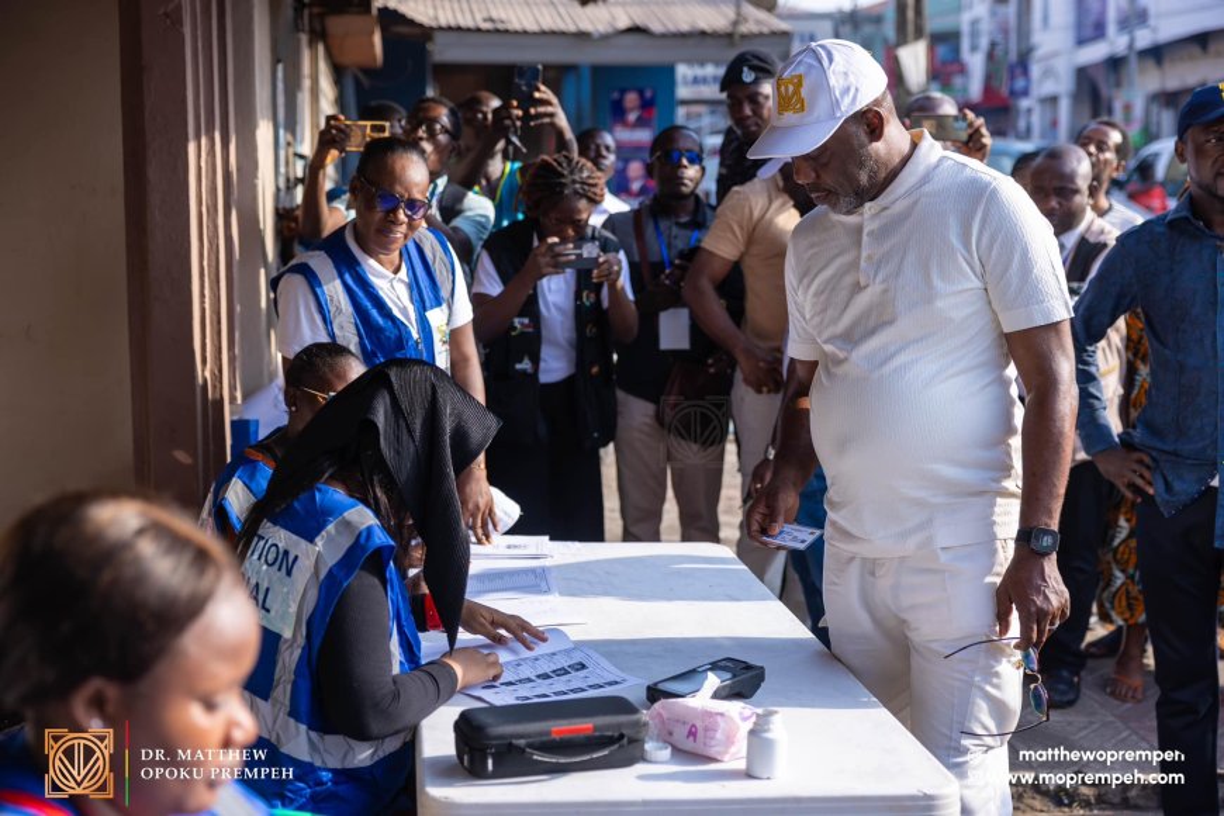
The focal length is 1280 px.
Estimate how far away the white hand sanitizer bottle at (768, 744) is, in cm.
193.0
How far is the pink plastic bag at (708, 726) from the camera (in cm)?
201.2
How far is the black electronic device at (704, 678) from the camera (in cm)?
227.0
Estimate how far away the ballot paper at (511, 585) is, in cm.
298.0
